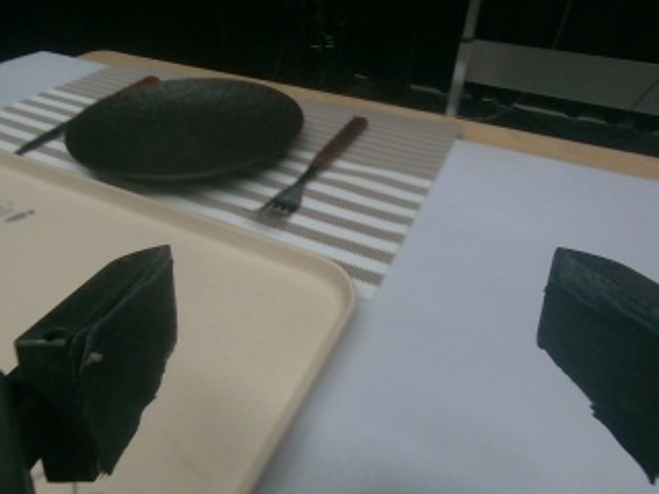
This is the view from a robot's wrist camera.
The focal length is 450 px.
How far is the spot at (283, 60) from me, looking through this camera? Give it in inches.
63.6 inches.
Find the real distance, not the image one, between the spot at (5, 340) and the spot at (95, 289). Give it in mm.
213 millimeters.
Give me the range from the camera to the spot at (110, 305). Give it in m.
0.068 meters.
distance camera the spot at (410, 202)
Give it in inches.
13.8 inches.
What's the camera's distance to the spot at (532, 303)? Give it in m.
0.272 meters.
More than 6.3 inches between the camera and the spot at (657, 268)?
Yep.
